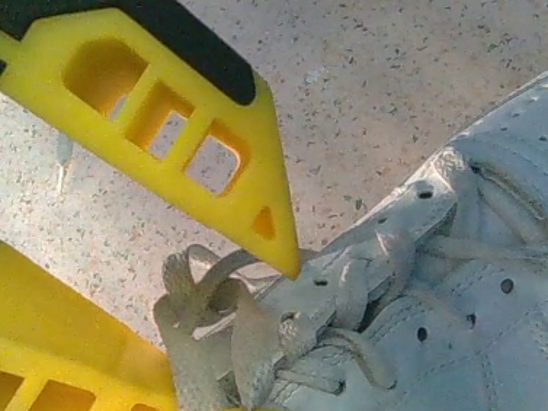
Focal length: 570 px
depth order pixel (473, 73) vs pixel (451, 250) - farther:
pixel (473, 73)
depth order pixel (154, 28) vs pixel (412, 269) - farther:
pixel (412, 269)
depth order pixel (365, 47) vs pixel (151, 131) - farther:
pixel (365, 47)
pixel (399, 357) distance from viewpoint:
14 cm
